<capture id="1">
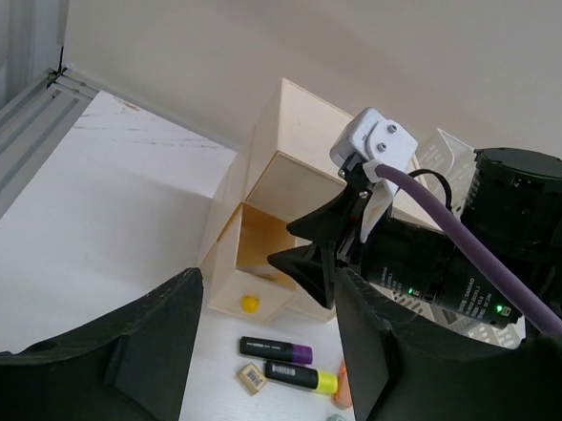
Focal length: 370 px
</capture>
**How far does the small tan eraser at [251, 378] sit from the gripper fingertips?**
0.347 m

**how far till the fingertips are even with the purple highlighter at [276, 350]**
0.110 m

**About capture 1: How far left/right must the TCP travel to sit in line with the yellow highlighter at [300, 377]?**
Right: 0.033 m

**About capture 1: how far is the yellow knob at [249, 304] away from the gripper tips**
0.245 m

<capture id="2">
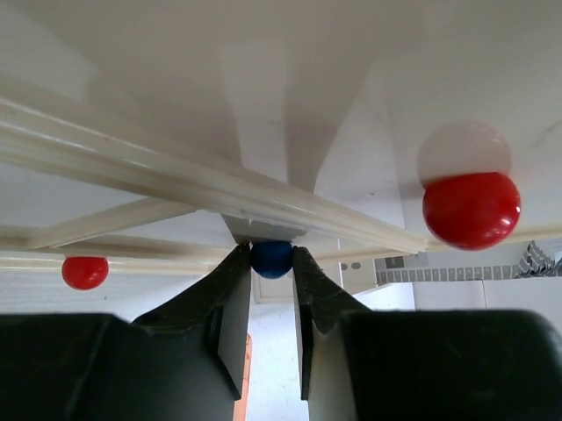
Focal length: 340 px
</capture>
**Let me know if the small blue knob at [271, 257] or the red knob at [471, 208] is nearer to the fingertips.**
The small blue knob

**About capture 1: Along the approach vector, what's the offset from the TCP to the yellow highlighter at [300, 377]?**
0.080 m

